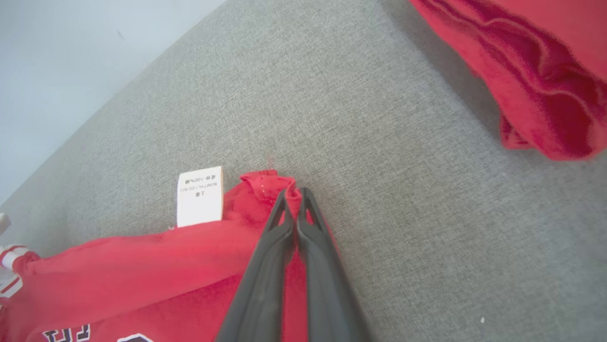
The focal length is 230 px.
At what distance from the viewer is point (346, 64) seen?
0.541 feet

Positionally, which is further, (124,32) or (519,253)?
(124,32)

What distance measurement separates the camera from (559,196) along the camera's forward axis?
107 millimetres

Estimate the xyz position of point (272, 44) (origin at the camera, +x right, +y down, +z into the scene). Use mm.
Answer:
(-27, -123, 199)

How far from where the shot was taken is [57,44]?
1.172 ft

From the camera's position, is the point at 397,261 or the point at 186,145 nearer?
the point at 397,261

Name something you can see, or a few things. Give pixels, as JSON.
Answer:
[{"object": "label", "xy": [199, 196]}]

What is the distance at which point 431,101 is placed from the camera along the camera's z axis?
0.137 metres

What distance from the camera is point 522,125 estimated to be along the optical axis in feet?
0.315

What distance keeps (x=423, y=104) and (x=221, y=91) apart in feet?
0.535

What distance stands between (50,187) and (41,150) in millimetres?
349

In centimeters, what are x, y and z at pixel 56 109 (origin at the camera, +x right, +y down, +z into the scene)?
(-49.5, -15.7, 44.3)

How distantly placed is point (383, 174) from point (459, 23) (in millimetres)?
80

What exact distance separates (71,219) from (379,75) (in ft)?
1.093

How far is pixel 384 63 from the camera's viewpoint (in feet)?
0.508

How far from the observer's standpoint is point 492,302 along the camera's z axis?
0.109 metres

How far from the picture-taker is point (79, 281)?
0.155 metres

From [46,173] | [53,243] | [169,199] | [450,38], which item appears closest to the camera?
[450,38]
